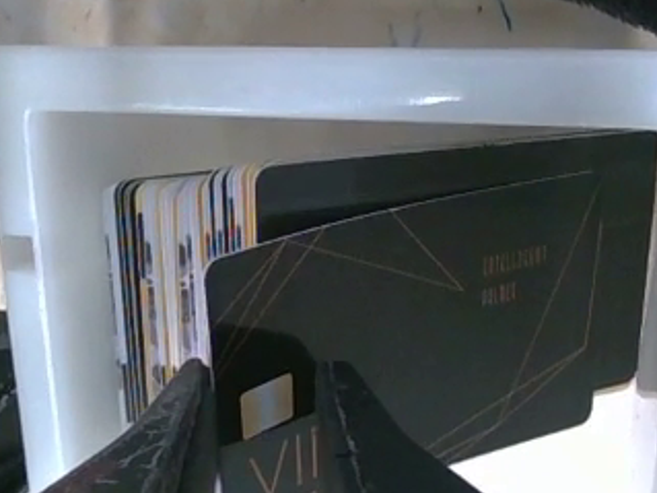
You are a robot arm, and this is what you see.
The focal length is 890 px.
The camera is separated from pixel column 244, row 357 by 14.7 centimeters.
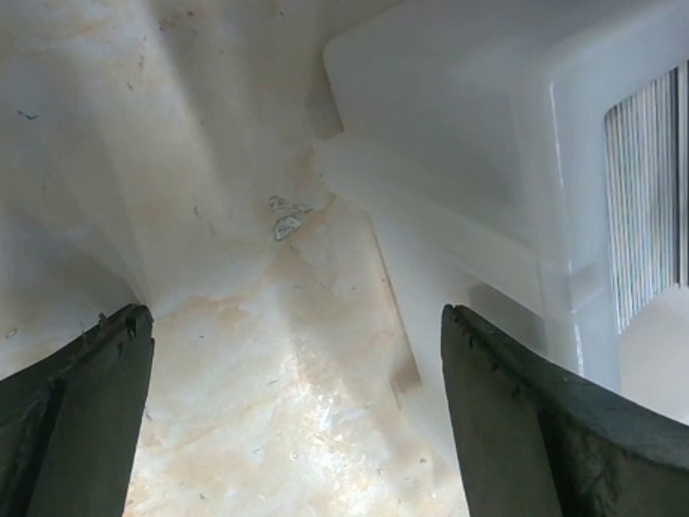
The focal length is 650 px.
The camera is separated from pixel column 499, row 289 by 11.0 centimeters.
